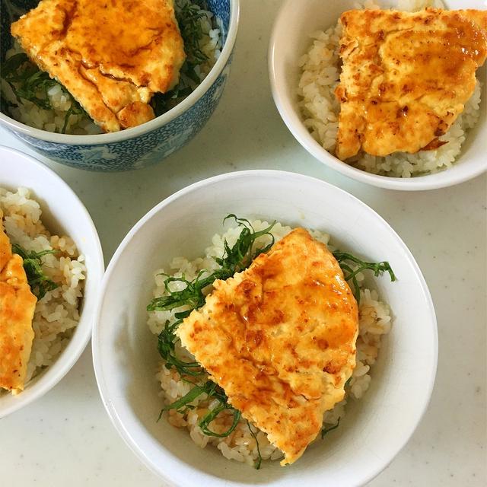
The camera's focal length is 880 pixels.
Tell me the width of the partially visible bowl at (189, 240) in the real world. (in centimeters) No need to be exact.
14 cm.
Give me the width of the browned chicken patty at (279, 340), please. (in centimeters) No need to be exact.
7 cm.
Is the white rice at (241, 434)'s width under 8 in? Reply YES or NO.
YES.
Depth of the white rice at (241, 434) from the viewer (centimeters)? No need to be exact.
38 cm.
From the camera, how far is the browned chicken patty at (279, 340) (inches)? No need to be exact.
14 in.
